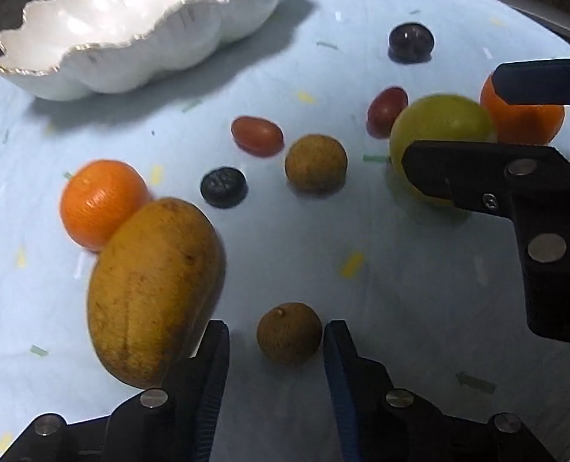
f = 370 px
### Report the depth value at point (289,7). Report lengths in cm.
about 26.8 cm

### Point (99,7) and point (47,302): distance? Report lengths in cm.
about 31.8 cm

### How far does point (303,2) sit from point (147,136)? Report lengths in cm.
about 18.3 cm

### Check whether point (184,62) lies at a greater depth than point (556,311). Reply YES or NO.
YES

